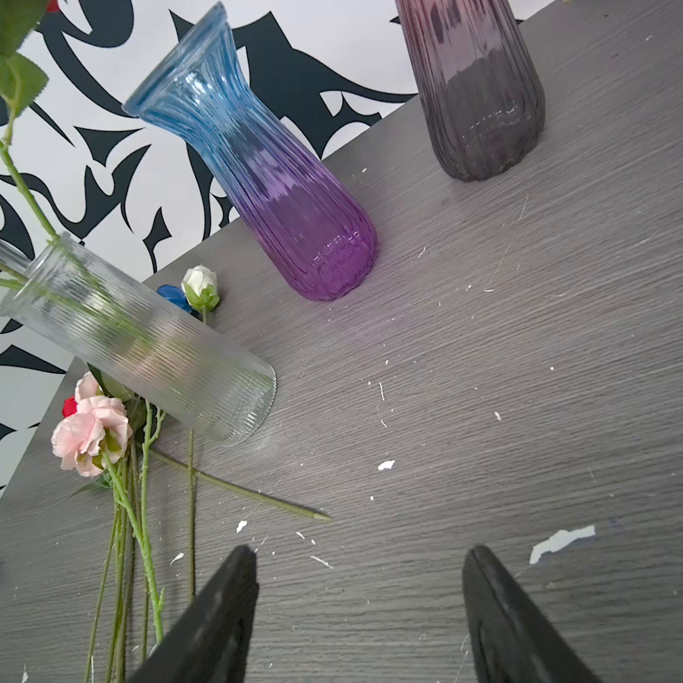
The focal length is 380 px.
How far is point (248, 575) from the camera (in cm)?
8.5
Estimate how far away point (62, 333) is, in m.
0.269
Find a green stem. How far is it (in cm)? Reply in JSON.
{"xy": [225, 485], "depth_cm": 34.4}
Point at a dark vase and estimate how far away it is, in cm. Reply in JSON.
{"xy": [483, 98], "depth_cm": 31.3}
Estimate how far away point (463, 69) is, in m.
0.303
